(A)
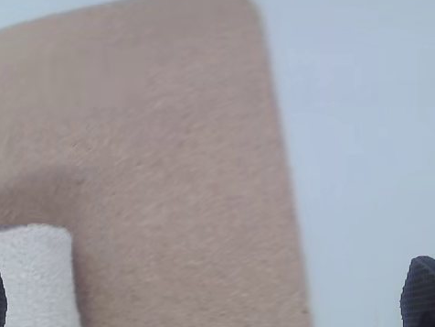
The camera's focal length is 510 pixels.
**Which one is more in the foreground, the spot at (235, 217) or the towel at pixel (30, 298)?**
Comparing how far the spot at (235, 217) and the towel at pixel (30, 298) are from the camera, the nearer is the towel at pixel (30, 298).

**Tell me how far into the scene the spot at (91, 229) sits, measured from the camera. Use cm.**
From the viewpoint of this photo, the spot at (91, 229) is 30.0 cm away.

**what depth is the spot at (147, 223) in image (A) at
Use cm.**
The camera sees the spot at (147, 223) in image (A) at a depth of 29.9 cm.

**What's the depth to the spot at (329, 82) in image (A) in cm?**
The z-distance from the camera to the spot at (329, 82) in image (A) is 32.5 cm.

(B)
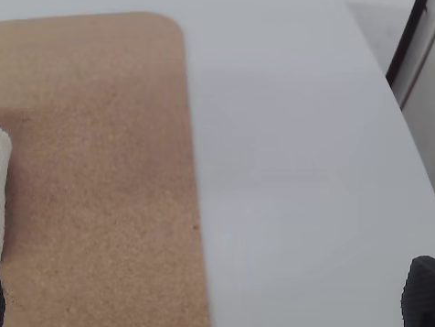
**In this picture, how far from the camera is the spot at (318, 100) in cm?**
The camera sees the spot at (318, 100) at a depth of 40.2 cm.

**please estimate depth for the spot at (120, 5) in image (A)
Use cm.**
The spot at (120, 5) in image (A) is at a depth of 35.7 cm.

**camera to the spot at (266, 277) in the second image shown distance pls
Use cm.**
The spot at (266, 277) in the second image shown sits 30.7 cm from the camera.

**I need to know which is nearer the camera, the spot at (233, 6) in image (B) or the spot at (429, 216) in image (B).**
Checking the spot at (233, 6) in image (B) against the spot at (429, 216) in image (B), the one with less depth is the spot at (429, 216) in image (B).

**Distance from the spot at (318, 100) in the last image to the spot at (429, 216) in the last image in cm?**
The spot at (429, 216) in the last image and the spot at (318, 100) in the last image are 13.3 cm apart.

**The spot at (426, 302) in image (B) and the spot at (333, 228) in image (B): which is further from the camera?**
Of the spot at (426, 302) in image (B) and the spot at (333, 228) in image (B), the one with the larger depth is the spot at (333, 228) in image (B).

